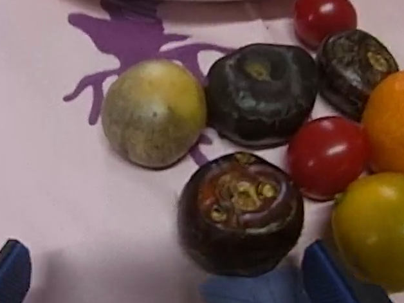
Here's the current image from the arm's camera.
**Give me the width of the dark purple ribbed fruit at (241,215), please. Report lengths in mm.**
41

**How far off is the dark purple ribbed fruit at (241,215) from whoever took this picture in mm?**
120

